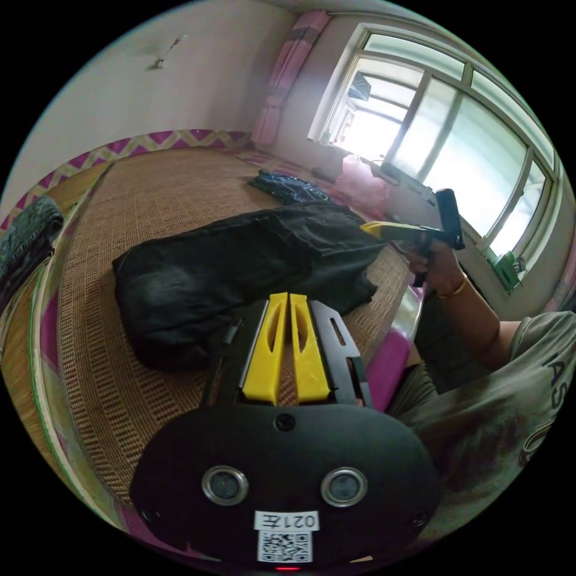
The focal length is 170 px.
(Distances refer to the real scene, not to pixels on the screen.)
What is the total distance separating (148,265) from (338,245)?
520mm

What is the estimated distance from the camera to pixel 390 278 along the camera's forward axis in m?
0.586

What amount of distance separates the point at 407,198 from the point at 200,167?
1.700 metres

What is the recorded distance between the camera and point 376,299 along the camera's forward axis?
475 millimetres

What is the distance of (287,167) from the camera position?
1.419 meters

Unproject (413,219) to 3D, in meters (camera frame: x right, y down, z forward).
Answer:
(1.119, -0.682, 1.240)

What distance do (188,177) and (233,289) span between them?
0.822 meters

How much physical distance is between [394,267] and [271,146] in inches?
89.26

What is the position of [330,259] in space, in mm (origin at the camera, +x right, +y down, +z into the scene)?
(108, -95, 456)

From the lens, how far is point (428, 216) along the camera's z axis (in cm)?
114.6

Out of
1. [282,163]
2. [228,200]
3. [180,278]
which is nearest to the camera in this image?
[180,278]

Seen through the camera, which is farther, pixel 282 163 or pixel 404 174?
pixel 282 163

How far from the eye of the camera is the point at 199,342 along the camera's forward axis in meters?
0.246

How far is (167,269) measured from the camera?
302mm

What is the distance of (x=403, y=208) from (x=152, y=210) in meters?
1.796

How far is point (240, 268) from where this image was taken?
364 mm

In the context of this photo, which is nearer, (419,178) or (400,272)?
(400,272)

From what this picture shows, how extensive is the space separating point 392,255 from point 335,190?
0.743 metres

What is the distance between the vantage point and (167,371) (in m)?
0.210

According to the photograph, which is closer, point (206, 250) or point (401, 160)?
point (206, 250)

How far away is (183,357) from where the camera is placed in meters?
0.226

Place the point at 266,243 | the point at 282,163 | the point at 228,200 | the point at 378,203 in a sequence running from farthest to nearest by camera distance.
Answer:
the point at 282,163 → the point at 378,203 → the point at 228,200 → the point at 266,243

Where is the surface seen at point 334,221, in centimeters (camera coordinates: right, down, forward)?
(17.1, -29.1, 63.1)
